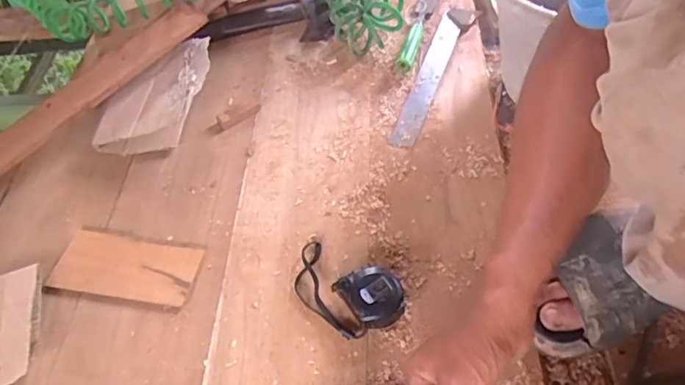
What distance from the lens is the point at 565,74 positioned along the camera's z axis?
378mm

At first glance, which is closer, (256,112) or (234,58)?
(256,112)

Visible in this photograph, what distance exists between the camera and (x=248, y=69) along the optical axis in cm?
83.6

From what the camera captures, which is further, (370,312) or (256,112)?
(256,112)

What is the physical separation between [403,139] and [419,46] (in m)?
0.188

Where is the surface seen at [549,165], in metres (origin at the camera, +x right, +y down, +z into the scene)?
(0.157, -0.020, 0.396)

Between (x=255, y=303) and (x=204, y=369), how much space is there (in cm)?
8.6

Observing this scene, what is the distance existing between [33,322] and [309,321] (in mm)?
311

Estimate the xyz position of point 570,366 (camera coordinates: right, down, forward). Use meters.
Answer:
(0.227, 0.173, 0.517)

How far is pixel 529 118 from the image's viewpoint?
0.395 meters

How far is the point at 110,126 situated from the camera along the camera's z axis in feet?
2.373

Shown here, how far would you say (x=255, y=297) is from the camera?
594 millimetres

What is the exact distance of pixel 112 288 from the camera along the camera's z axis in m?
0.611

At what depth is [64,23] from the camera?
2.820 ft

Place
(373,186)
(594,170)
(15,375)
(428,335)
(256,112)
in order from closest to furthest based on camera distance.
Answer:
(594,170)
(428,335)
(15,375)
(373,186)
(256,112)

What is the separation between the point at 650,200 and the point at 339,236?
0.407m

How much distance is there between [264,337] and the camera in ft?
1.851

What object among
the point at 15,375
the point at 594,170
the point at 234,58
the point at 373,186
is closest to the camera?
the point at 594,170

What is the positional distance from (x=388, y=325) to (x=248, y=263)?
18.4 cm

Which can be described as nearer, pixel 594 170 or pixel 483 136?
pixel 594 170

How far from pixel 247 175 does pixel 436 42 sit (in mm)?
373

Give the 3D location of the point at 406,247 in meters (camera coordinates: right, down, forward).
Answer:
(0.074, 0.065, 0.610)

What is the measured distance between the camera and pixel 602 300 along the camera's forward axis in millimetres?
492
